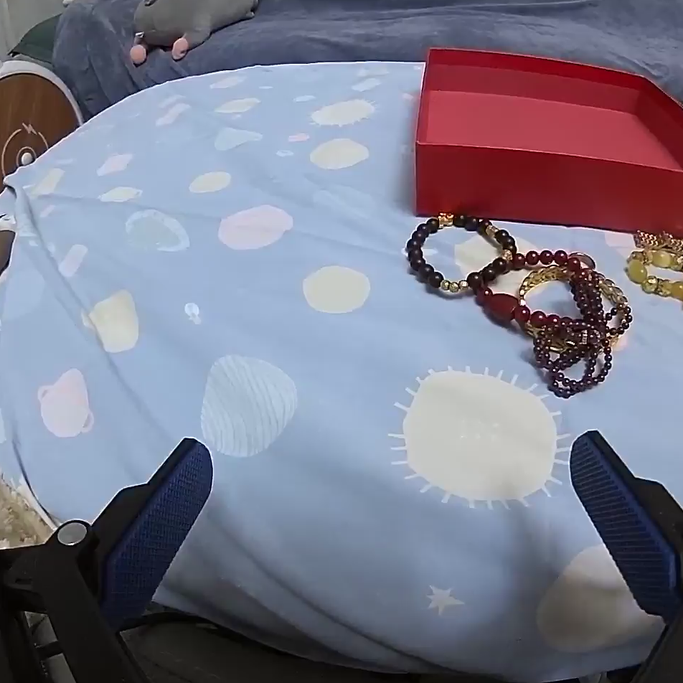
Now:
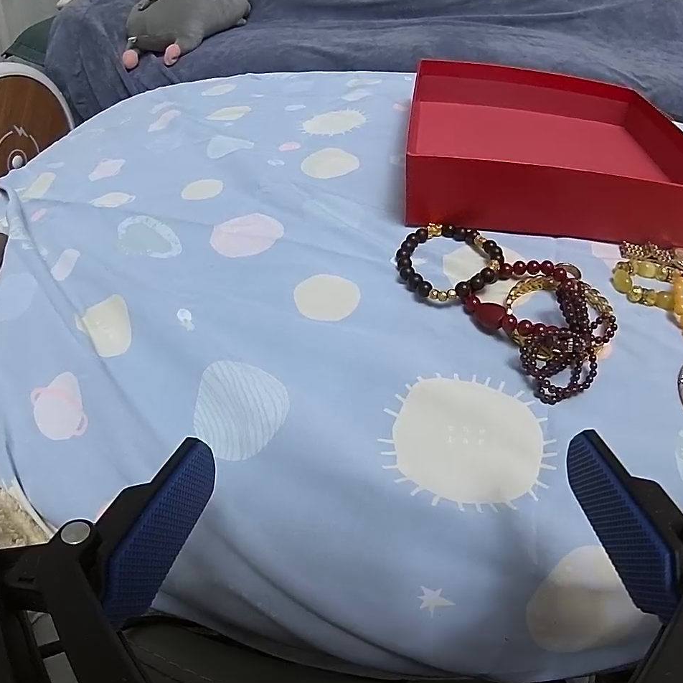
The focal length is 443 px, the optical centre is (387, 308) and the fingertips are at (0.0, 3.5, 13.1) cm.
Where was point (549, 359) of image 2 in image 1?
[563, 351]
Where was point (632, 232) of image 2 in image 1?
[646, 221]
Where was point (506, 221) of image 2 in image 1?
[518, 210]
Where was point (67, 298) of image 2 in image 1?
[74, 294]
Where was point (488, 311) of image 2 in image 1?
[501, 302]
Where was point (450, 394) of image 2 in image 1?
[462, 388]
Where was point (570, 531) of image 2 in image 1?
[582, 529]
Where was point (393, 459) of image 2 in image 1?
[403, 455]
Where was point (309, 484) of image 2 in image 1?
[318, 480]
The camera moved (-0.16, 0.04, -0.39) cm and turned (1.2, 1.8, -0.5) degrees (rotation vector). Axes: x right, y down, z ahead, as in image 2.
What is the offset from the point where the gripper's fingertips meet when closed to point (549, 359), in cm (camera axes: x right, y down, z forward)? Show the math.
In image 1: (563, 351)
Lens distortion: small
With the camera's turn undone = (563, 351) rotated by (-1.2, -1.8, 0.5) degrees = (547, 361)
Shift in x = 547 − 549 = -2 px, too small to triangulate
Depth by eye ≈ 19.2 cm
Right of the camera ≈ 7.4 cm
Down from the camera ≈ 2.3 cm
Offset = (right, down, depth) − fingertips = (7.4, 2.3, 19.2) − (0.0, 3.5, 13.1) = (7.4, -1.2, 6.1) cm
Between the fingers? no
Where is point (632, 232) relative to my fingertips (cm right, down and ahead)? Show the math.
In image 1: (646, 221)
Lens distortion: too large to triangulate
Depth by eye ≈ 25.5 cm
Right of the camera ≈ 16.0 cm
Down from the camera ≈ -4.9 cm
Offset = (right, down, depth) − fingertips = (16.0, -4.9, 25.5) − (0.0, 3.5, 13.1) = (16.0, -8.4, 12.4) cm
Between the fingers? no
